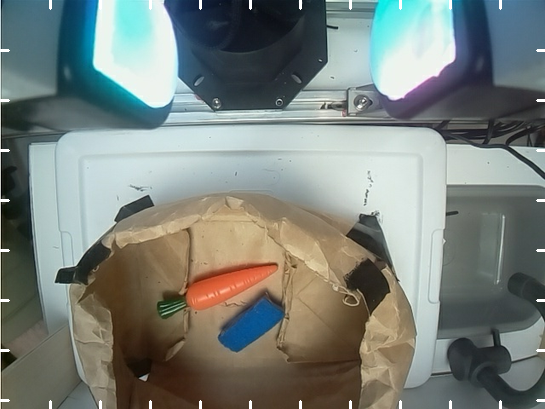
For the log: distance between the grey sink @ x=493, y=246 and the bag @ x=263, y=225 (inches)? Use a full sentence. The segment joining the grey sink @ x=493, y=246 and the bag @ x=263, y=225 has a length of 15.2 inches.
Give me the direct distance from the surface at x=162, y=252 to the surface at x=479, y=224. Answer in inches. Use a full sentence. The Euclidean distance from the surface at x=162, y=252 to the surface at x=479, y=224 measures 16.1 inches.
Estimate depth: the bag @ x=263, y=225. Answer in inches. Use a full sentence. The range from the camera to the bag @ x=263, y=225 is 6.3 inches.
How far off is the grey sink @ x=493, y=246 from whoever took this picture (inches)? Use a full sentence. The grey sink @ x=493, y=246 has a depth from the camera of 15.1 inches.
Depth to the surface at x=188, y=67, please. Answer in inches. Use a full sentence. The surface at x=188, y=67 appears at a camera distance of 10.2 inches.
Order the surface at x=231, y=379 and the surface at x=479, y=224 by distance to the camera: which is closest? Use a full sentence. Between the surface at x=479, y=224 and the surface at x=231, y=379, the nearer to the camera turns out to be the surface at x=231, y=379.
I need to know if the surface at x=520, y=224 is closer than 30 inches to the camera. yes
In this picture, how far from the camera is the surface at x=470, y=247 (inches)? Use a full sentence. Seen from the camera, the surface at x=470, y=247 lies at a depth of 15.2 inches.
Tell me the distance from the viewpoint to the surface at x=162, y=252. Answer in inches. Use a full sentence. From where the picture was taken, the surface at x=162, y=252 is about 11.3 inches away.
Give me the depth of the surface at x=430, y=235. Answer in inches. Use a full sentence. The surface at x=430, y=235 has a depth from the camera of 11.7 inches.
